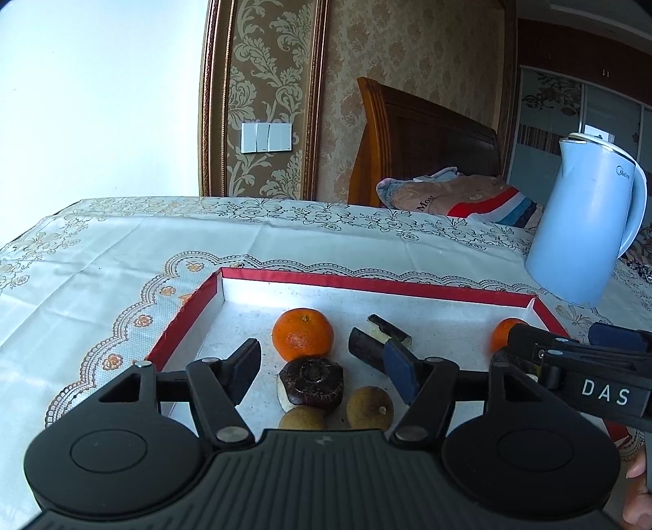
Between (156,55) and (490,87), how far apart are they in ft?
8.067

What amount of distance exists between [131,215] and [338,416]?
485mm

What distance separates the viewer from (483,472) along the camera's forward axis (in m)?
0.043

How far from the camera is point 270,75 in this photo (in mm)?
753

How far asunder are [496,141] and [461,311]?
102.59 inches

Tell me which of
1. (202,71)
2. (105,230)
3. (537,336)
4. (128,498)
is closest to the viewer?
(128,498)

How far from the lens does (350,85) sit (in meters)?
1.019

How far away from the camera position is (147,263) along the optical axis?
32.0cm

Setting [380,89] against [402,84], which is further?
[402,84]

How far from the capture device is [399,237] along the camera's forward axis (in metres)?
0.447

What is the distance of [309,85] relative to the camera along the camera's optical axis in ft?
2.805

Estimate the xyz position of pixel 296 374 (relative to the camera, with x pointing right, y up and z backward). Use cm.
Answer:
(-1.6, -6.1, -17.5)

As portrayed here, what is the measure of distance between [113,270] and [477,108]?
7.983 feet

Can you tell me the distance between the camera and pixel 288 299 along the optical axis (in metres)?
0.265

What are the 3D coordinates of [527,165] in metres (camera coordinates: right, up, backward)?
(2.363, 1.221, -2.798)

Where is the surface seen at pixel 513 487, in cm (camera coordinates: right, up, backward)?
(3.6, -4.0, -3.8)

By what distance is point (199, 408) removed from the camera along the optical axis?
0.068 m

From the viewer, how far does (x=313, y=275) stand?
261mm

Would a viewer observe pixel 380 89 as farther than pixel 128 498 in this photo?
Yes

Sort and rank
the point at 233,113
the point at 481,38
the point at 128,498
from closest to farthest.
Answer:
the point at 128,498 → the point at 233,113 → the point at 481,38

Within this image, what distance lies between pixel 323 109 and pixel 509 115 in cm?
241.9

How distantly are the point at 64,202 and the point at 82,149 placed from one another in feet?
0.505

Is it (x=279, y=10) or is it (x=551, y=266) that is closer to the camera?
(x=551, y=266)
